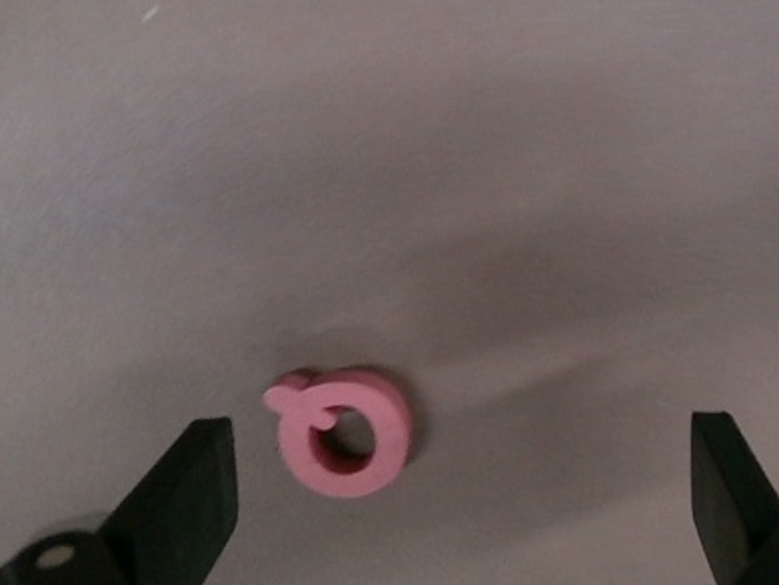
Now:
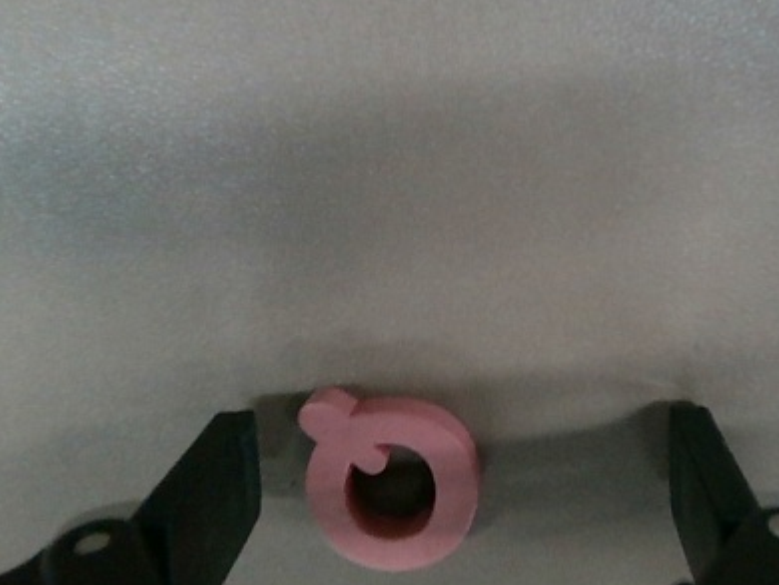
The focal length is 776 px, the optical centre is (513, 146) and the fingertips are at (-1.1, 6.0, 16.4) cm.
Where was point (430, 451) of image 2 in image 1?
[370, 409]
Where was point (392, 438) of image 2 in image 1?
[339, 401]
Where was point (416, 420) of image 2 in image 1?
[358, 386]
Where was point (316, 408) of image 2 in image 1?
[277, 390]
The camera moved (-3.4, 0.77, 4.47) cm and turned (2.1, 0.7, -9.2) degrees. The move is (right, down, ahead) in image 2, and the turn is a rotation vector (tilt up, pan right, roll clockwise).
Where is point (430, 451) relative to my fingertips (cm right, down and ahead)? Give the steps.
Match in image 1: (370, 409)
Lens distortion: small
Corrected for the turn = (370, 409) rotated by (-2.1, -0.7, 9.2) degrees = (315, 414)
Parallax in x = 315 - 430 = -115 px
Pixels from centre = 315 - 513 = -198 px
Depth = (focal length * move right - pixels from centre * move ahead) / parallax = (776 * (-3.4) - (-198) * 4.47) / (-115) = (-2638.4 - (-885.06)) / (-115) = -1753.34 / (-115) = 15.2 cm
Right of the camera = (x - centre x) * depth / focal length = (430 - 513) * 15.2 / 776 = -1.6 cm
Down from the camera = (y - centre y) * depth / focal length = (451 - 146) * 15.2 / 776 = 6.0 cm
Offset = (right, down, depth) - fingertips = (-1.6, 6.0, 15.2) - (-1.1, 6.0, 16.4) = (-0.5, 0.0, -1.2) cm
Is that point where the fingertips would close? yes
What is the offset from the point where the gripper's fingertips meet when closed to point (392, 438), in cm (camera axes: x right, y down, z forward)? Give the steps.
Match in image 1: (339, 401)
Lens distortion: small
Corrected for the turn = (339, 401) rotated by (-2.1, -0.7, 9.2) degrees = (285, 401)
Parallax in x = 285 - 392 = -107 px
Pixels from centre = 285 - 513 = -228 px
Depth = (focal length * move right - pixels from centre * move ahead) / parallax = (776 * (-3.4) - (-228) * 4.47) / (-107) = (-2638.4 - (-1019.16)) / (-107) = -1619.24 / (-107) = 15.1 cm
Right of the camera = (x - centre x) * depth / focal length = (392 - 513) * 15.1 / 776 = -2.4 cm
Down from the camera = (y - centre y) * depth / focal length = (438 - 146) * 15.1 / 776 = 5.7 cm
Offset = (right, down, depth) - fingertips = (-2.4, 5.7, 15.1) - (-1.1, 6.0, 16.4) = (-1.3, -0.3, -1.3) cm
Is that point where the fingertips would close? yes
